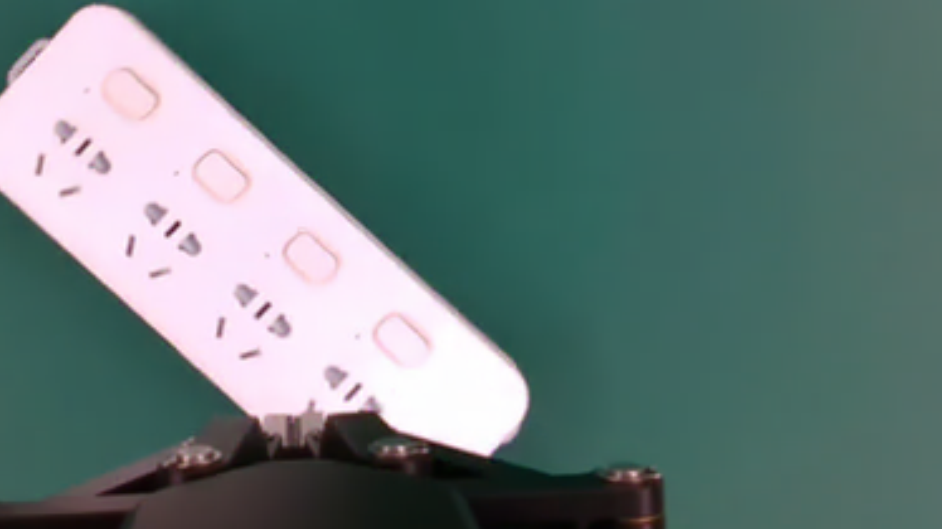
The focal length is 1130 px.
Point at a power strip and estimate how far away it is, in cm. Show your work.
Location: (109, 144)
Endpoints: (177, 347), (319, 190)
Size in pixels = √((319 − 177)² + (347 − 190)²) = 212 px
Real size ≈ 7.4 cm
Depth = focal length × real size ÷ size in pixels = 1130 × 7.4 ÷ 212 = 39.4 cm
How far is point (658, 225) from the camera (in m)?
0.415
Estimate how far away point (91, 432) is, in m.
0.425
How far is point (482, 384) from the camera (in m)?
0.393
